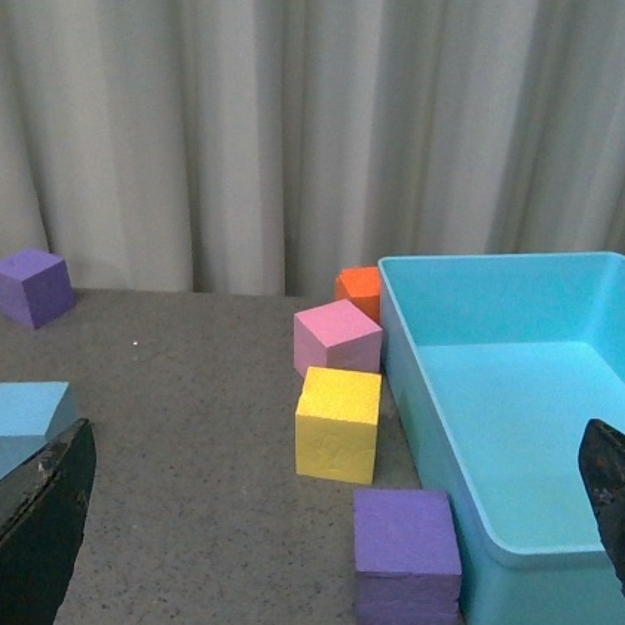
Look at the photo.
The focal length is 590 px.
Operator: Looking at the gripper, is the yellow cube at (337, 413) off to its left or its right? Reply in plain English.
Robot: The lateral correction needed for the yellow cube at (337, 413) is to the right.
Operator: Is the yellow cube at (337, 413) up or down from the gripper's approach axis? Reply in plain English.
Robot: To aim directly at the yellow cube at (337, 413), the end effector must shift, in its own frame, down.
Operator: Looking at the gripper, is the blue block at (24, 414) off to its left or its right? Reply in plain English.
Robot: The lateral correction needed for the blue block at (24, 414) is to the left.
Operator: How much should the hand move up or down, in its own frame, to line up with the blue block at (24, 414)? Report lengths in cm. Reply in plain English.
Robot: The up/down offset of the blue block at (24, 414) from the tool axis, in the gripper's frame, is 21.7 centimetres down.
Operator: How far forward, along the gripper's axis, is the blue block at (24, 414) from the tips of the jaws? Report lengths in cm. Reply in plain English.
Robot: Only counting the approach direction, the blue block at (24, 414) is forward of the fingertip plane by 25.5 centimetres.
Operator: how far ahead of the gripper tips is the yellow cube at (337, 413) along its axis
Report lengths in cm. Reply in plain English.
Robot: Along the tool axis, the yellow cube at (337, 413) sits beyond the tool tip by 25.9 centimetres.
